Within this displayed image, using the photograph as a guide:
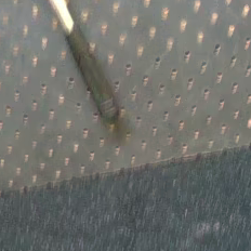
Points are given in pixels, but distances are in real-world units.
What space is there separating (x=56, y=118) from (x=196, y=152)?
0.140 m

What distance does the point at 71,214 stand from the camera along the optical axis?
31.9 centimetres

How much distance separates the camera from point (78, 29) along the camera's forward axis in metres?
0.295

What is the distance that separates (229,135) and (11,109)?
0.682 feet

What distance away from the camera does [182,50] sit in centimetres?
30.8

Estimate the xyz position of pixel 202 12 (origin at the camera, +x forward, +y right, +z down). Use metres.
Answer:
(0.296, 0.061, -0.090)

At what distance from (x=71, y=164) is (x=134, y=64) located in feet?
0.387

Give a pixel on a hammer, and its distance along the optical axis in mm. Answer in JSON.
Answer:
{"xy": [77, 53], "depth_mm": 301}

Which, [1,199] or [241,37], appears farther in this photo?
[1,199]

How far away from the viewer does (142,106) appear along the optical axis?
32.9cm

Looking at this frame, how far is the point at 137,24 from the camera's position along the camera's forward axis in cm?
29.7

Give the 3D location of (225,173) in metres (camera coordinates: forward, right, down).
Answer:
(0.328, 0.091, 0.044)

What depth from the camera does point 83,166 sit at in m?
0.354

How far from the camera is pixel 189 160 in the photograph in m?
0.353

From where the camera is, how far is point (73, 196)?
1.120ft

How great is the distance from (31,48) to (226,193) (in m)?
0.206

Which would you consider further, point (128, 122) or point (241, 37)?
point (128, 122)

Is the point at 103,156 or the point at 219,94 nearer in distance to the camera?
the point at 219,94
